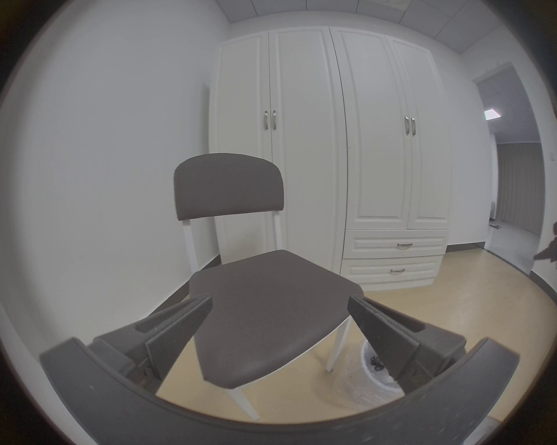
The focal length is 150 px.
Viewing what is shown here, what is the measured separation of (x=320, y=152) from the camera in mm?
722

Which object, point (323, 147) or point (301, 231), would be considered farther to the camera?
point (301, 231)

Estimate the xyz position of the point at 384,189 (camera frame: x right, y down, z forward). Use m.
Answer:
(0.580, -0.185, 0.703)

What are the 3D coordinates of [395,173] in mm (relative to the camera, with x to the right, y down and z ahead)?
(642, -268, 670)

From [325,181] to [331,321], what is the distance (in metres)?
0.665

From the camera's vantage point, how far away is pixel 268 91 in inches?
26.58

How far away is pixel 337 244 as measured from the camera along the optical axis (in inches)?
32.51

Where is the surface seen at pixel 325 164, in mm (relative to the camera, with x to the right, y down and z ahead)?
(251, -305, 733)

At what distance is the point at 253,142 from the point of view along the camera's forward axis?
30.09 inches

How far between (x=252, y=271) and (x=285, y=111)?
0.794 metres

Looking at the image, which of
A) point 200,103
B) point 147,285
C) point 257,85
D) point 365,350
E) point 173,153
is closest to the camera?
point 365,350

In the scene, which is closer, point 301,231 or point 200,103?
point 301,231

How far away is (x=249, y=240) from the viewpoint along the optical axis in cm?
91.1

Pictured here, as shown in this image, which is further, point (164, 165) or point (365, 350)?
point (164, 165)

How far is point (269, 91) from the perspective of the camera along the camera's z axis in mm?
674

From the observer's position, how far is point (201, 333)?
21.8 cm

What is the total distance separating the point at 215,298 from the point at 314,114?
0.896 metres

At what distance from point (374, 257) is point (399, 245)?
0.174 m

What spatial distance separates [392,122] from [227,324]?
109.5 centimetres

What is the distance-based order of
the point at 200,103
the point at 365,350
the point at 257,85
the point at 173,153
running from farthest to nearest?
the point at 200,103
the point at 173,153
the point at 257,85
the point at 365,350

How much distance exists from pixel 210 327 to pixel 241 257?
0.722m

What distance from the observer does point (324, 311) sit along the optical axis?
274 millimetres

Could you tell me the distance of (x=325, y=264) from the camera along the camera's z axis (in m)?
0.871
